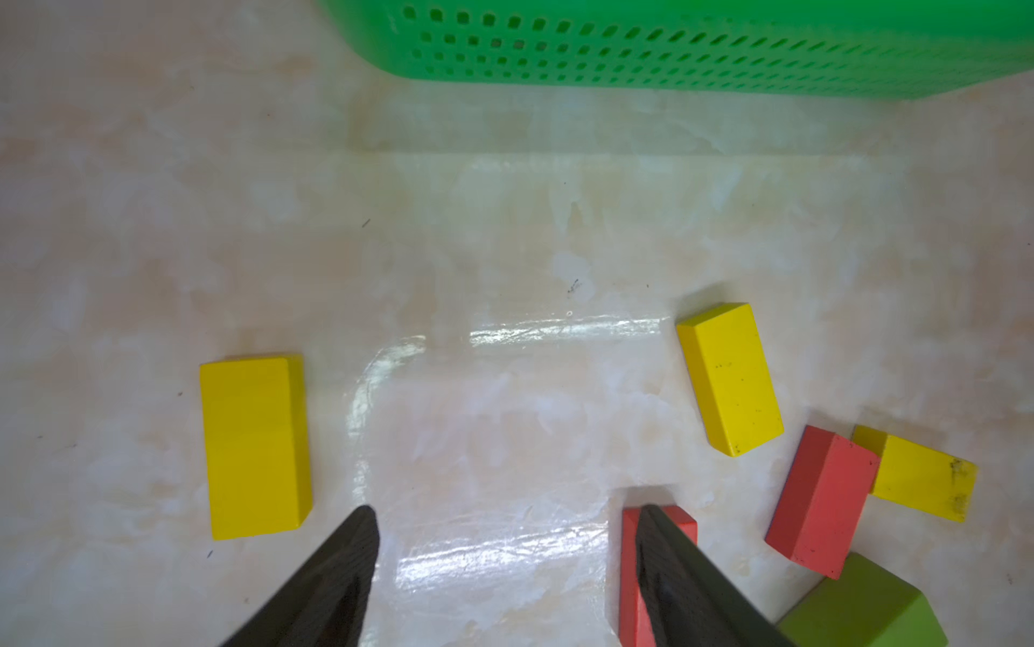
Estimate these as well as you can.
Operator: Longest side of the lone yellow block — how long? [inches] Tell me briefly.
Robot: Around 2.4 inches, longest side.
